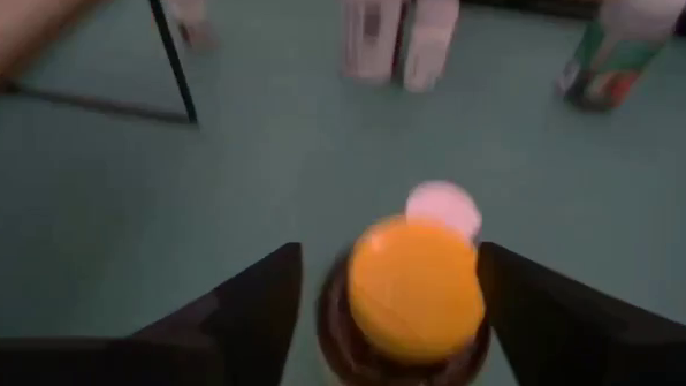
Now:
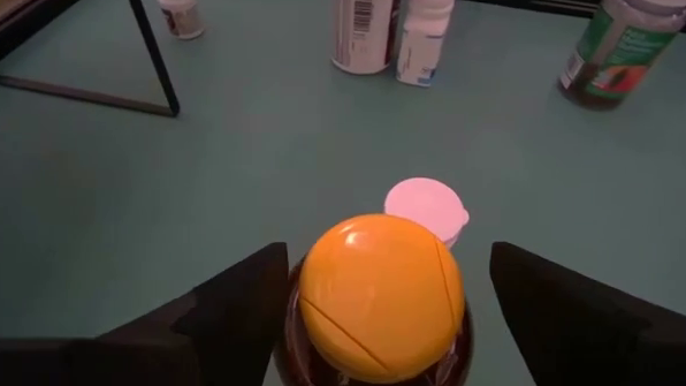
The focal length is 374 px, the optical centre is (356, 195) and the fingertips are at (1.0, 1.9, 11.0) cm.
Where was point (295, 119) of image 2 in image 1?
[309, 126]
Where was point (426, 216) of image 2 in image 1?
[443, 218]
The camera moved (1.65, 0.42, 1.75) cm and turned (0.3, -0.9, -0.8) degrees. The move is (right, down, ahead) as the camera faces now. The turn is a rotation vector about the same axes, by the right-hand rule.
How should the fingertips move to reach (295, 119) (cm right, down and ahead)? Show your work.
Same point in image 1: (309, 126)
Lens distortion: small
With the camera's turn undone = (309, 126) rotated by (-0.3, 0.9, 0.8) degrees = (316, 128)
Shift in x = 316 - 295 = 21 px
Pixels from centre = 316 - 356 = -40 px
Depth = (focal length * move right - pixels from centre * move ahead) / shift = (374 * 1.65 - (-40) * 1.75) / 21 = (617.1 - (-70)) / 21 = 687.1 / 21 = 32.7 cm
Right of the camera = (x - centre x) * depth / focal length = (295 - 356) * 32.7 / 374 = -5.3 cm
Down from the camera = (y - centre y) * depth / focal length = (119 - 195) * 32.7 / 374 = -6.6 cm
From the fingertips = (right, down, depth) - fingertips = (-5.3, -6.6, 32.7) - (1.0, 1.9, 11.0) = (-6.3, -8.5, 21.7) cm
Is that point where the fingertips would close? no
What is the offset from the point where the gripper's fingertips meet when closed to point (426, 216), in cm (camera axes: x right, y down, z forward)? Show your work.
Same point in image 1: (443, 218)
Lens distortion: small
With the camera's turn undone = (443, 218) rotated by (-0.3, 0.9, 0.8) degrees = (449, 221)
Shift in x = 449 - 426 = 23 px
Pixels from centre = 449 - 356 = 93 px
Depth = (focal length * move right - pixels from centre * move ahead) / shift = (374 * 1.65 - 93 * 1.75) / 23 = (617.1 - 162.75) / 23 = 454.35 / 23 = 19.8 cm
Right of the camera = (x - centre x) * depth / focal length = (426 - 356) * 19.8 / 374 = 3.7 cm
Down from the camera = (y - centre y) * depth / focal length = (216 - 195) * 19.8 / 374 = 1.1 cm
From the fingertips = (right, down, depth) - fingertips = (3.7, 1.1, 19.8) - (1.0, 1.9, 11.0) = (2.7, -0.8, 8.8) cm
Is that point where the fingertips would close? no
